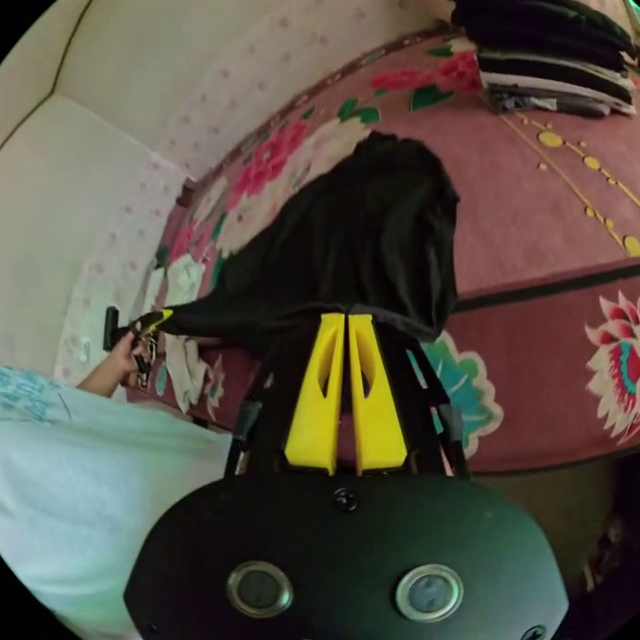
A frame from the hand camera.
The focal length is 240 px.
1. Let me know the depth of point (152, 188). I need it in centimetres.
151 centimetres
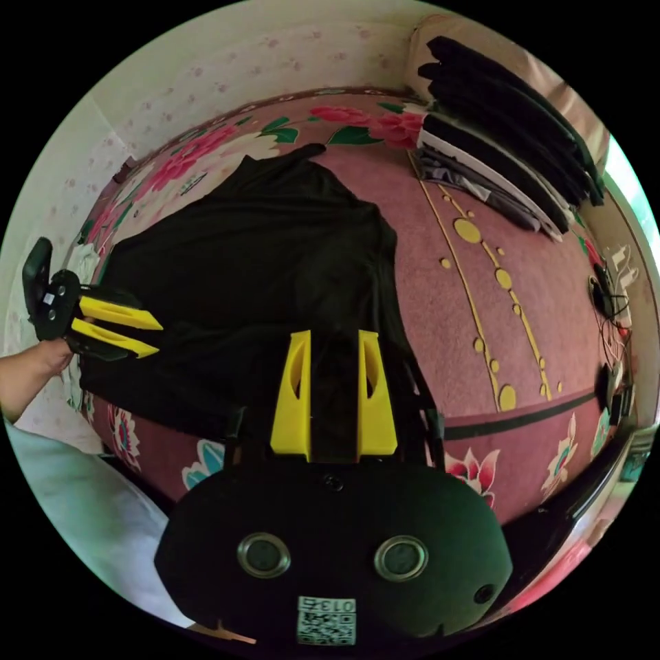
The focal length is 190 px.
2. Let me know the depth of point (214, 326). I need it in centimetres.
20 centimetres
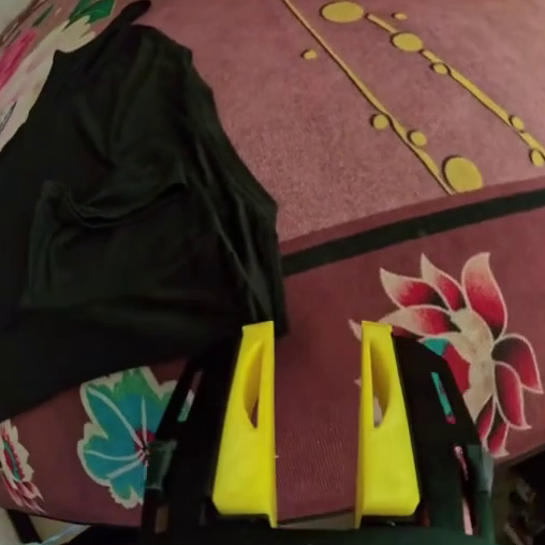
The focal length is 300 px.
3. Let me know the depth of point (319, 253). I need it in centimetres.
20 centimetres
